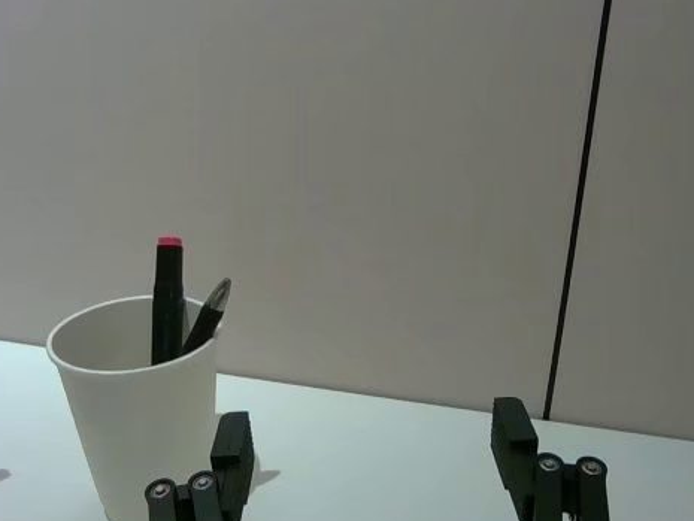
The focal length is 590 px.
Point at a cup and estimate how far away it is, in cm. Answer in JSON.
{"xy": [144, 417], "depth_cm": 29.1}
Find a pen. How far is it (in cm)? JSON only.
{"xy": [209, 314], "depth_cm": 31.0}
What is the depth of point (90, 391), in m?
0.283
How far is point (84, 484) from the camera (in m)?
0.365
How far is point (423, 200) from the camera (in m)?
0.407
